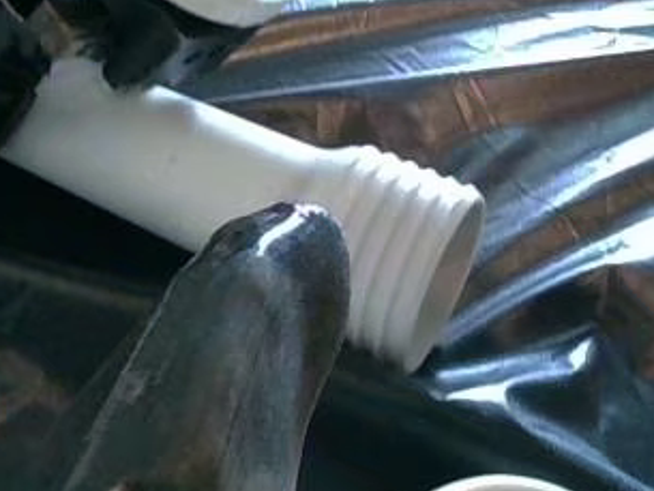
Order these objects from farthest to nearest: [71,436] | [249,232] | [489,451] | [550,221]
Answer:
[550,221]
[489,451]
[249,232]
[71,436]

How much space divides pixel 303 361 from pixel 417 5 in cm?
26.8

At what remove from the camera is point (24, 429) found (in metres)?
0.186

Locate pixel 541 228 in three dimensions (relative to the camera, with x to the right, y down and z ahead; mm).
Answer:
(62, -5, 247)

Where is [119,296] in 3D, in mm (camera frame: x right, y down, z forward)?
(-46, 11, 209)

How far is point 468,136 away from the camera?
0.895ft

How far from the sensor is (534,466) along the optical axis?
0.185 metres

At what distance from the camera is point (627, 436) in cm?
19.7

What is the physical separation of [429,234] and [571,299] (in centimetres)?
5.9

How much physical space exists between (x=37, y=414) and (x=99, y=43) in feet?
0.258

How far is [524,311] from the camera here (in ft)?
0.728

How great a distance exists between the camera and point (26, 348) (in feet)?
0.652

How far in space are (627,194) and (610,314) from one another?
2.14 inches

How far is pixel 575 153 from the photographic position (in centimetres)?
27.4

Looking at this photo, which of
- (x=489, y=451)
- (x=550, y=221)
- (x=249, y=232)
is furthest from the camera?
(x=550, y=221)

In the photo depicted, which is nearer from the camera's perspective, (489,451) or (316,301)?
(316,301)

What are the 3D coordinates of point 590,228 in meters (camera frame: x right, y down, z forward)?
(0.077, -0.005, 0.249)

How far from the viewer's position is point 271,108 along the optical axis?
0.277 metres

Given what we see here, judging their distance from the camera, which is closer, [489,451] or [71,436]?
[71,436]

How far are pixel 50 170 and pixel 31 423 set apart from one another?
0.215 feet

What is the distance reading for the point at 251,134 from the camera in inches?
8.28

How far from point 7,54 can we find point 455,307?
12.0cm
